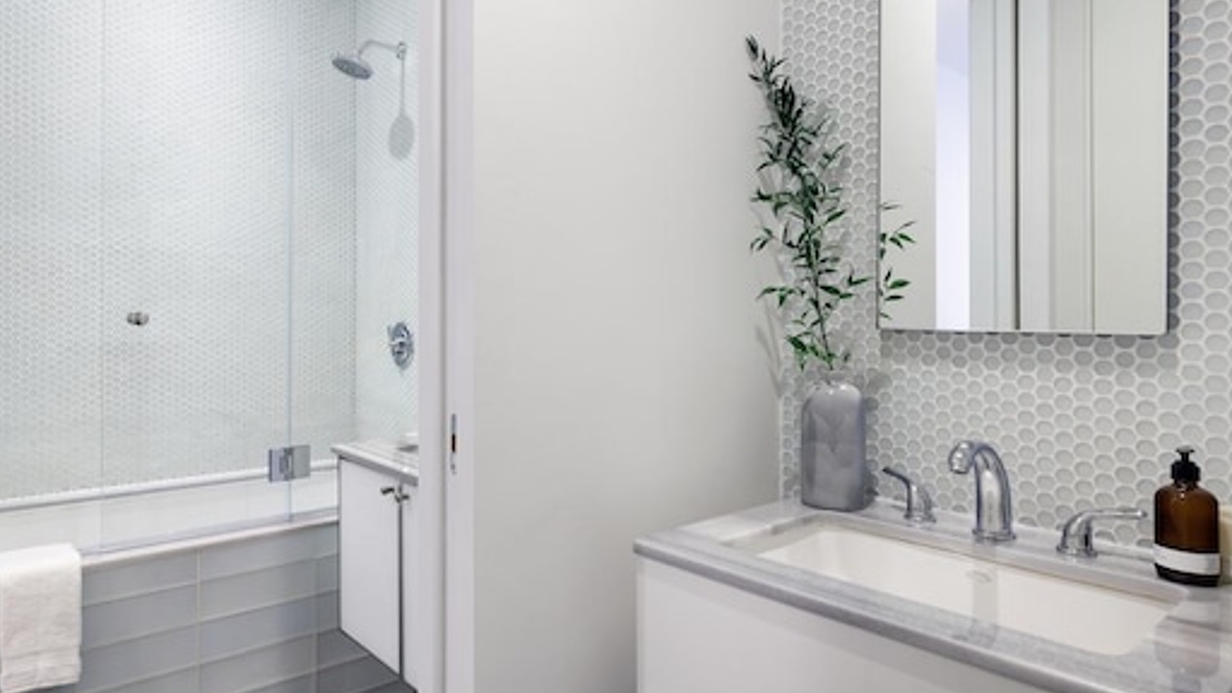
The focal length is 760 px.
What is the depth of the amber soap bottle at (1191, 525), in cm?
106.4
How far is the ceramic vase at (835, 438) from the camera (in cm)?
147.2
